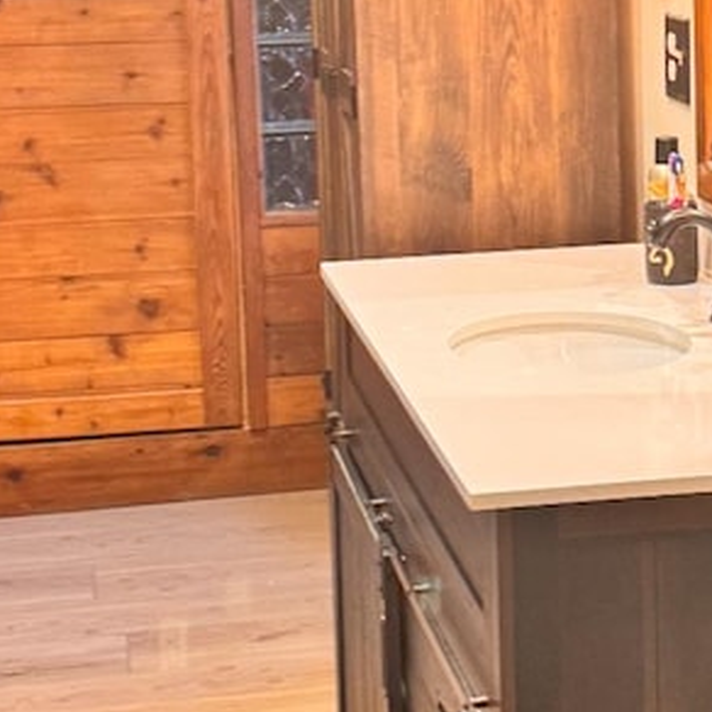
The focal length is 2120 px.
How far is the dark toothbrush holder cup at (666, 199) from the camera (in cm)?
269.1
